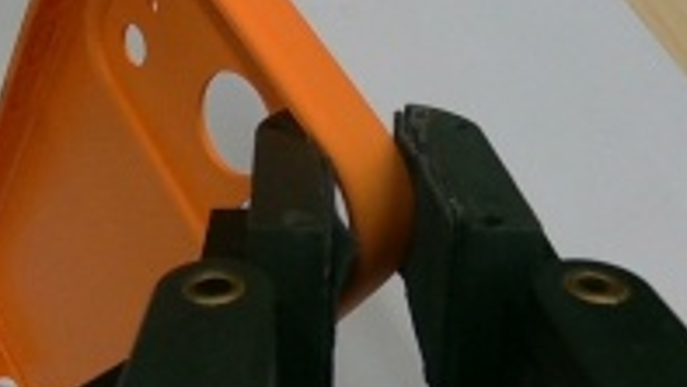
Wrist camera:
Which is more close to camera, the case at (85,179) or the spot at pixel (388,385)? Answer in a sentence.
Comparing the case at (85,179) and the spot at pixel (388,385), the smaller distance from the camera belongs to the case at (85,179).
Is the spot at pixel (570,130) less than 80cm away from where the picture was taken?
yes
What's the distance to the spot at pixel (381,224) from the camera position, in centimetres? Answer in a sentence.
Measured from the camera, the spot at pixel (381,224) is 8.5cm away.
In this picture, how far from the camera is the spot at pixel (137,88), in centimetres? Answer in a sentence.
The spot at pixel (137,88) has a depth from the camera of 11.3cm.
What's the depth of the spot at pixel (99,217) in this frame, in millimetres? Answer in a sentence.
The depth of the spot at pixel (99,217) is 138mm.
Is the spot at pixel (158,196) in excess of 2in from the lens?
yes
